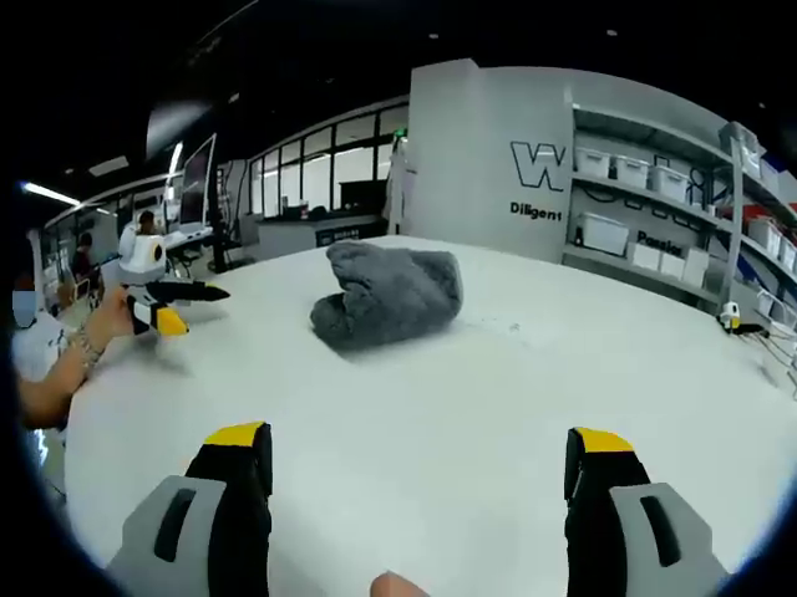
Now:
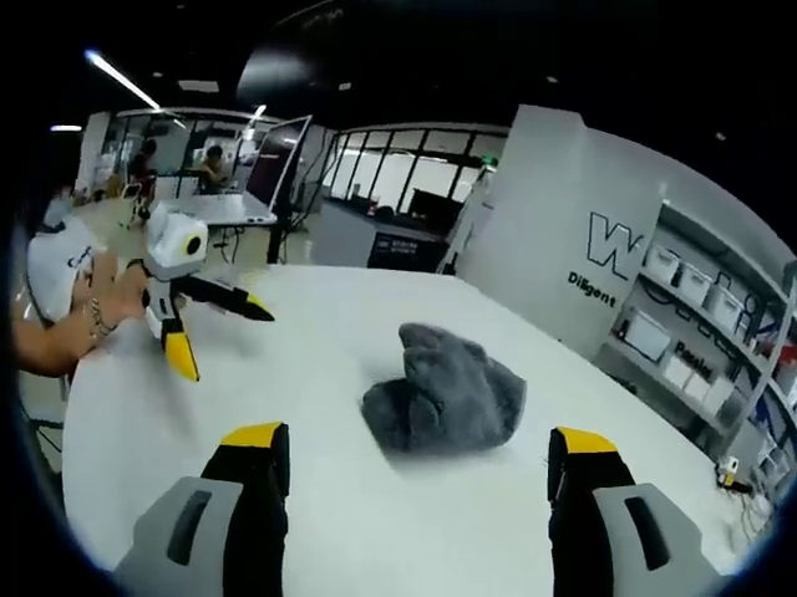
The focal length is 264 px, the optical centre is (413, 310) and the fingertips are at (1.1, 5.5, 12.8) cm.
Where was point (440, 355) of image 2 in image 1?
[360, 250]
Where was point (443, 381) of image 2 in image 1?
[366, 265]
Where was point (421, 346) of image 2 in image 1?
[343, 250]
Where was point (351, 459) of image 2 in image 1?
[308, 365]
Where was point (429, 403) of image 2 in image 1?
[357, 285]
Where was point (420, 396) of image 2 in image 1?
[348, 284]
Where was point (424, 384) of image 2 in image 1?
[349, 274]
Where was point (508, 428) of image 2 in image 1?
[453, 297]
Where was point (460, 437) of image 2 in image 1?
[397, 307]
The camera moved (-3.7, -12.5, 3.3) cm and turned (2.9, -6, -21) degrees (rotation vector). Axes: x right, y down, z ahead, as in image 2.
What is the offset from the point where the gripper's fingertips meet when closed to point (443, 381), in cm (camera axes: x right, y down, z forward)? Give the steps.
Match in image 1: (366, 265)
Lens distortion: small
Without the rotation = (366, 265) rotated by (-2.9, 6, 21) degrees = (410, 270)
Shift in y = 270 − 381 = -111 px
Pixels from centre = 270 − 310 = -40 px
Depth = (focal length × move down − pixels from centre × move ahead) ÷ shift = (264 × (-12.5) − (-40) × 3.3) ÷ (-111) = (-3300 − (-132)) ÷ (-111) = -3168 ÷ (-111) = 28.5 cm
Right of the camera ≈ 3.4 cm
Down from the camera ≈ 8.0 cm
From the fingertips = (right, down, depth) − fingertips = (3.4, 8.0, 28.5) − (1.1, 5.5, 12.8) = (2.3, 2.5, 15.7) cm
Between the fingers? no
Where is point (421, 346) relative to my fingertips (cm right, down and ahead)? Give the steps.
Match in image 1: (343, 250)
Lens distortion: small
Without the rotation = (343, 250) rotated by (-2.9, 6, 21) degrees = (395, 249)
Shift in y = 249 − 346 = -97 px
Pixels from centre = 249 − 310 = -61 px
Depth = (focal length × move down − pixels from centre × move ahead) ÷ shift = (264 × (-12.5) − (-61) × 3.3) ÷ (-97) = (-3300 − (-201.3)) ÷ (-97) = -3098.7 ÷ (-97) = 31.9 cm
Right of the camera = (x − centre x) × depth ÷ focal length = (421 − 413) × 31.9 ÷ 264 = 1.0 cm
Down from the camera = (y − centre y) × depth ÷ focal length = (346 − 310) × 31.9 ÷ 264 = 4.3 cm
From the fingertips = (right, down, depth) − fingertips = (1.0, 4.3, 31.9) − (1.1, 5.5, 12.8) = (-0.1, -1.2, 19.1) cm
Between the fingers? no
